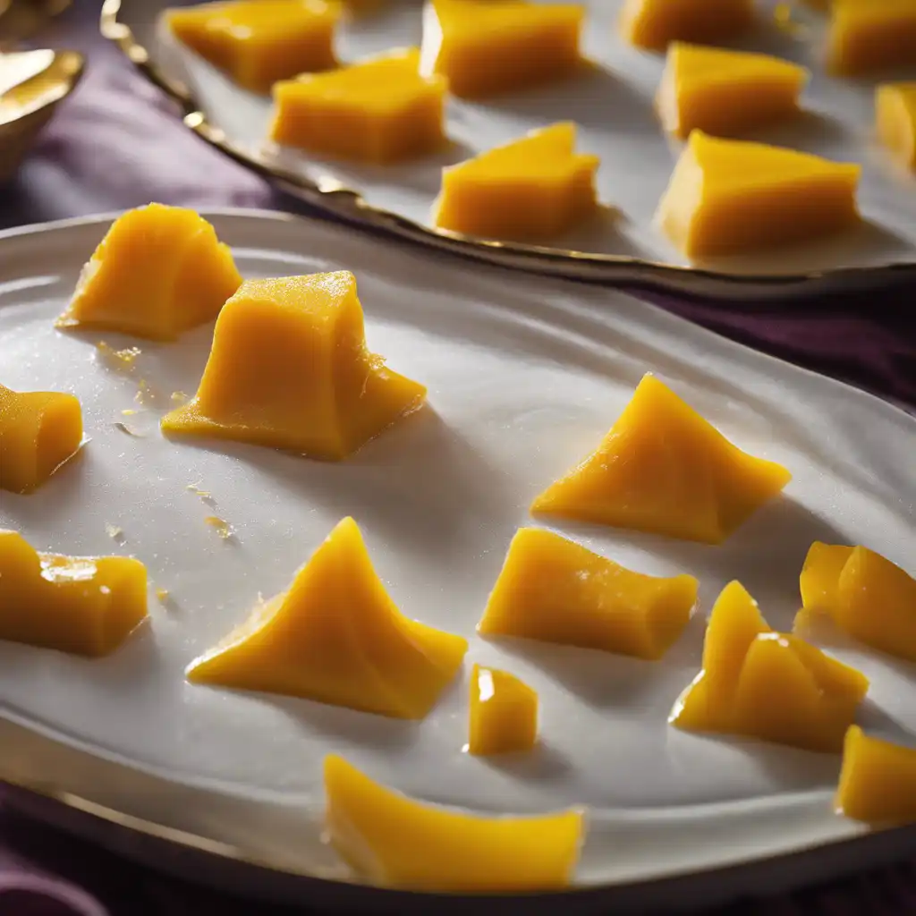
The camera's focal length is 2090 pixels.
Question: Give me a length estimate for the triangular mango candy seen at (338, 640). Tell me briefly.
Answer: Looks like 42 mm.

